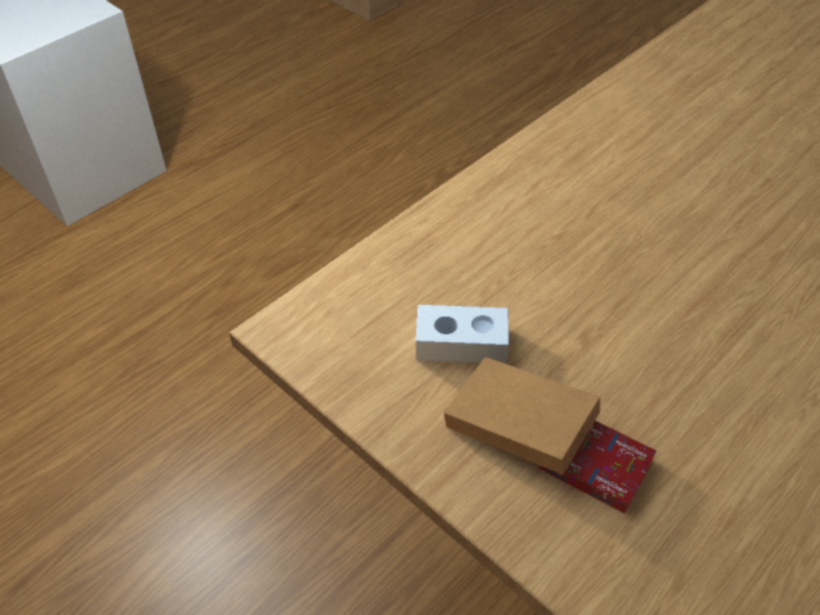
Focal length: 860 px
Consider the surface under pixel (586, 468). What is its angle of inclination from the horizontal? 0 deg.
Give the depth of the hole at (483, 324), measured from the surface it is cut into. 1.0 cm.
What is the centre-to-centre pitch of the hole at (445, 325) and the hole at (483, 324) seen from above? 4.5 cm.
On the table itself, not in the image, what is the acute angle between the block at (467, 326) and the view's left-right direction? 3 deg.
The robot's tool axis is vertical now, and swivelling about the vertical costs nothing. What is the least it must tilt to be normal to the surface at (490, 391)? 11 deg.
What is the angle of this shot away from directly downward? 41 deg.
